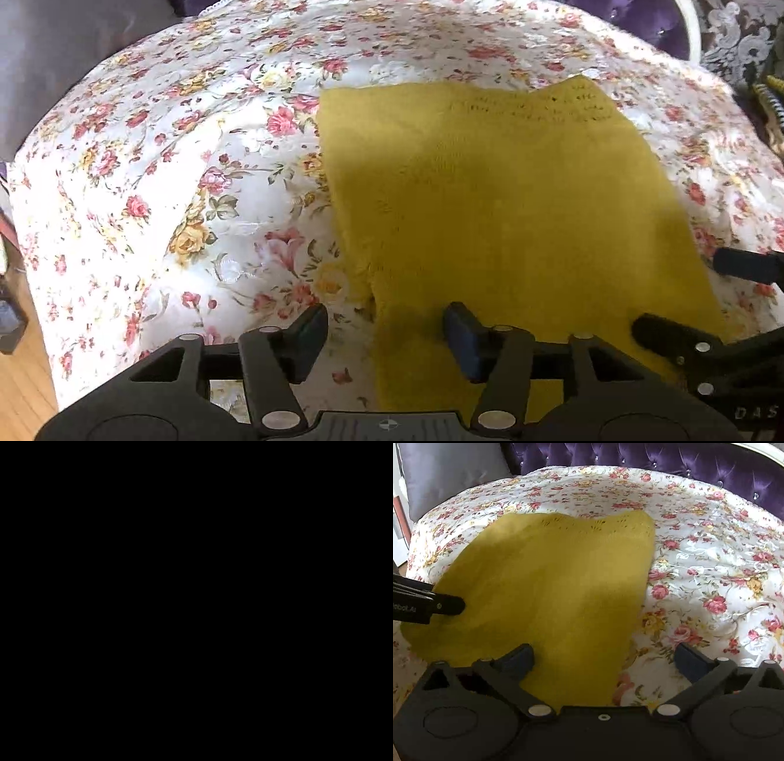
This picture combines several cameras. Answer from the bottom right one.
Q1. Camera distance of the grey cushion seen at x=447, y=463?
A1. around 0.443 m

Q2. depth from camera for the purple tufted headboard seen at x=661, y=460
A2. around 0.456 m

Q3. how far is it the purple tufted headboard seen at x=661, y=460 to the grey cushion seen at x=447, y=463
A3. around 0.608 m

